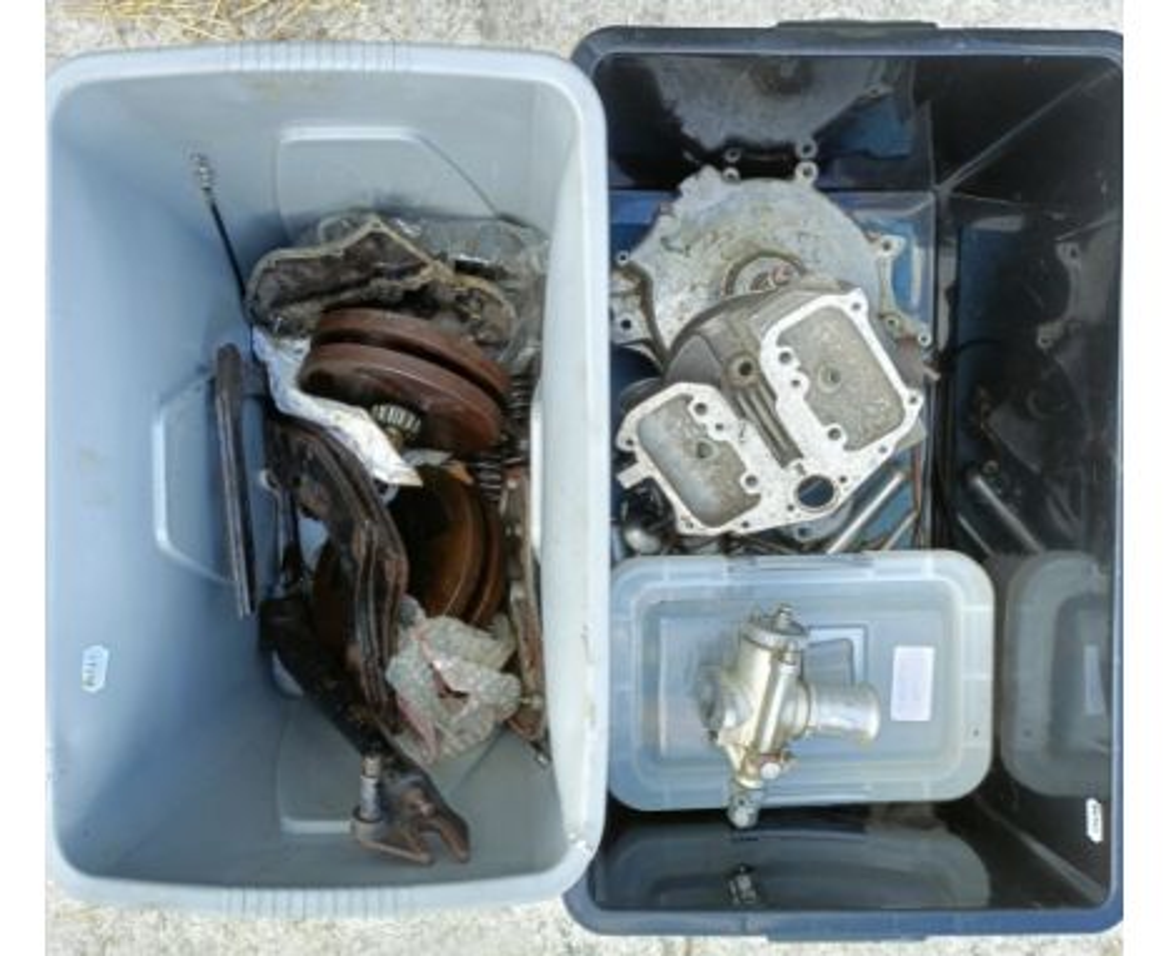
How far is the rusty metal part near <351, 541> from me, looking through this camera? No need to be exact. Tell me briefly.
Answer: From the lens, the rusty metal part near <351, 541> is about 1172mm away.
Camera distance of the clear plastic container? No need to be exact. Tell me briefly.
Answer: From the lens, the clear plastic container is about 1282mm away.
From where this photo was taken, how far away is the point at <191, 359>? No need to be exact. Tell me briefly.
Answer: The estimated depth of the point at <191, 359> from the camera is 1150mm.
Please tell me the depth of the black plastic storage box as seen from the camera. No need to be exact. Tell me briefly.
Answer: The estimated depth of the black plastic storage box from the camera is 1333mm.
